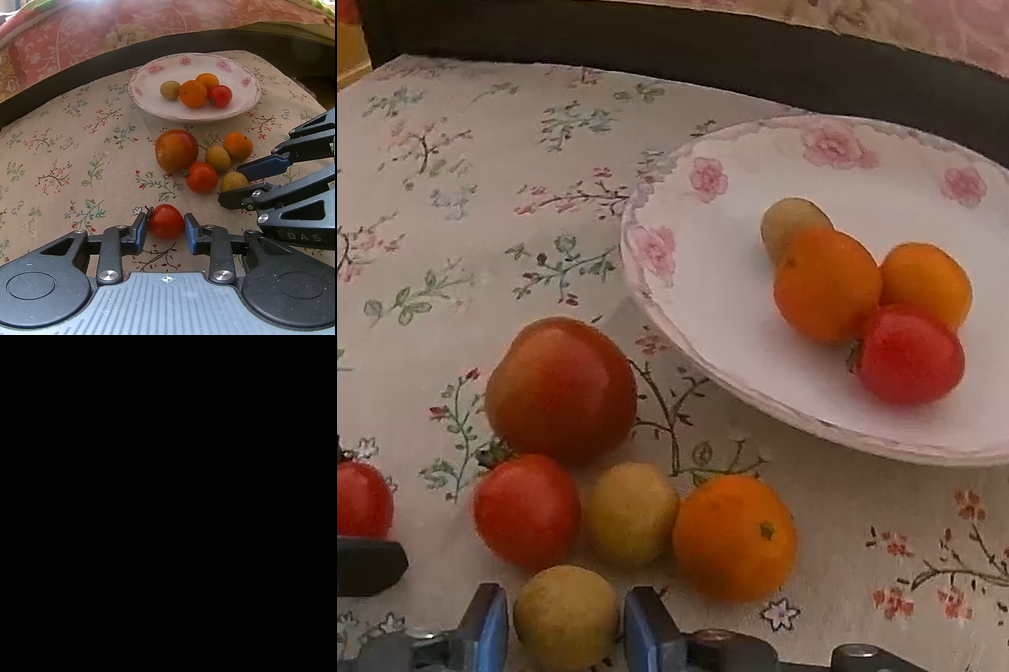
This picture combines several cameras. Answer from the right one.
What's the length of the vector from the point at column 852, row 598 to the small yellow-green fruit at pixel column 565, row 616? Reply in plain English.
Roughly 78mm.
Looking at this photo, what's the depth of the small yellow-green fruit at pixel column 565, row 616? Reply in plain English.
I'd say 146mm.
How far into the scene is the point at column 693, row 199, counting from the camera? Reply in plain English.
I'd say 262mm.
Measure how far the point at column 921, row 183 and the point at column 588, row 523 are from each other. Reply in plain English.
Somewhere around 210mm.
I want to know how far the point at column 588, row 523 is from the camera. Reply in plain English.
The camera is 169mm from the point at column 588, row 523.
Estimate the camera's range to the point at column 852, row 598. Reply in plain English.
The camera is 167mm from the point at column 852, row 598.
Which object has the greater depth, the point at column 611, row 590 or the point at column 921, row 183? Reply in plain English.
Farther: the point at column 921, row 183
depth of the point at column 453, row 585
Reply in plain English.
168mm from the camera.
